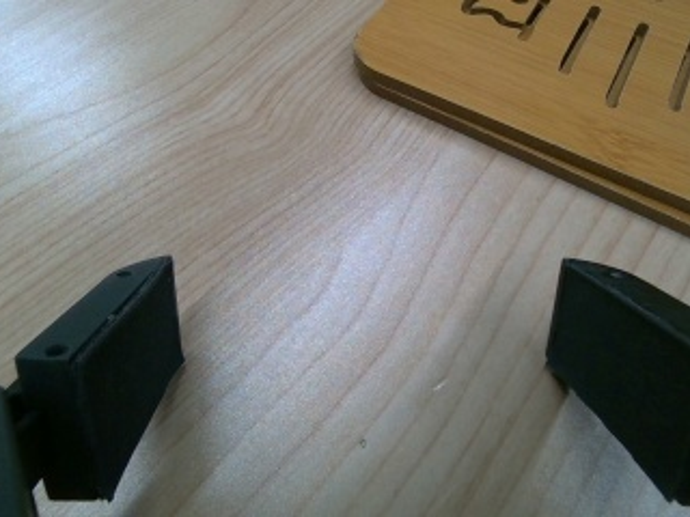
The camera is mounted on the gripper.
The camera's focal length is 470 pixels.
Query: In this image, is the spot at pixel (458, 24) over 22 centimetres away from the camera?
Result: no
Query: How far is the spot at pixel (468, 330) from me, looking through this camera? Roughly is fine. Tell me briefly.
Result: The spot at pixel (468, 330) is at a depth of 10 centimetres.
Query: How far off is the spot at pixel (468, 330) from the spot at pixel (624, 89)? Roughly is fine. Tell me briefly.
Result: distance from the spot at pixel (624, 89) to the spot at pixel (468, 330) is roughly 8 centimetres
